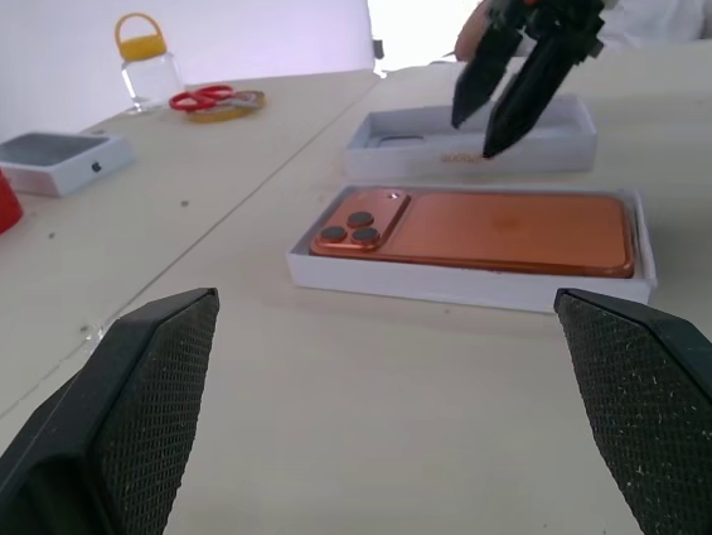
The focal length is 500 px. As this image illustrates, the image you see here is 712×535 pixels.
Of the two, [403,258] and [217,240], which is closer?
[403,258]

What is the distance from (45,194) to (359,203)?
1.132 feet

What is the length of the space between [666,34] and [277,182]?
0.894 meters

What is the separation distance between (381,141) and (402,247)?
0.207m

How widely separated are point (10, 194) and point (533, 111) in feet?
1.415

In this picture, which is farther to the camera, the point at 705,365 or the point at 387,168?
the point at 387,168

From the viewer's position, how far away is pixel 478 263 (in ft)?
0.780

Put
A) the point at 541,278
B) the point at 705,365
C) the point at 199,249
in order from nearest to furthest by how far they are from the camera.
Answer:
the point at 705,365 < the point at 541,278 < the point at 199,249

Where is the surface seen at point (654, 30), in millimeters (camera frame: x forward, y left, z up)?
(928, -554, 440)

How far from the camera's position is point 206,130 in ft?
1.914

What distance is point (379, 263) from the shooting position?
0.819ft

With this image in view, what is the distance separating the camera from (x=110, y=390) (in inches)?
2.44

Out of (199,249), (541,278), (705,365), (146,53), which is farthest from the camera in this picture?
(146,53)

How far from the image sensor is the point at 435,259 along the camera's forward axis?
9.64 inches

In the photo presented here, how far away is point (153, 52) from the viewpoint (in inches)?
26.48

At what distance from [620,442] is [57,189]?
507mm

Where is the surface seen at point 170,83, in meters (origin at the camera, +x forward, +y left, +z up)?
(0.697, 0.264, 0.262)

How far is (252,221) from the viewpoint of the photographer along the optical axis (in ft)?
1.169

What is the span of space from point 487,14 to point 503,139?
0.083 m

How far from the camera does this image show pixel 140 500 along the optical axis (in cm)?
6.5

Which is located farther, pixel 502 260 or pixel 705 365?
pixel 502 260

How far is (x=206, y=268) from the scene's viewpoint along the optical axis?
0.311 meters

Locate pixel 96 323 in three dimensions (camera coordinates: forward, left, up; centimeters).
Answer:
(27.5, 14.6, -3.2)
